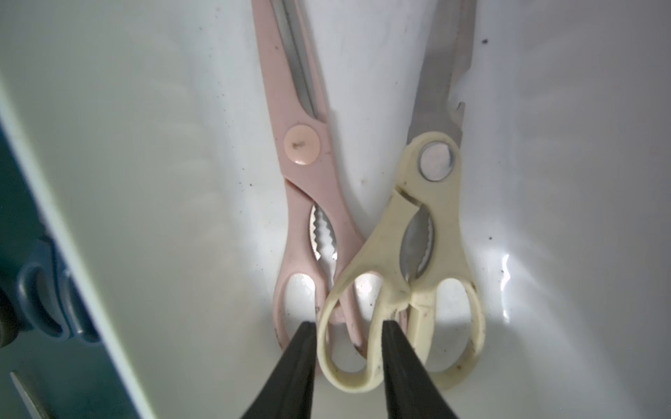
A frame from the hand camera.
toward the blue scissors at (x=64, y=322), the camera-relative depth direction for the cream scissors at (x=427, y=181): farther
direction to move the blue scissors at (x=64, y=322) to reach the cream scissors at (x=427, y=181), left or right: right
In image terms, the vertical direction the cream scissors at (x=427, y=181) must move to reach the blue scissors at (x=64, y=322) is down.
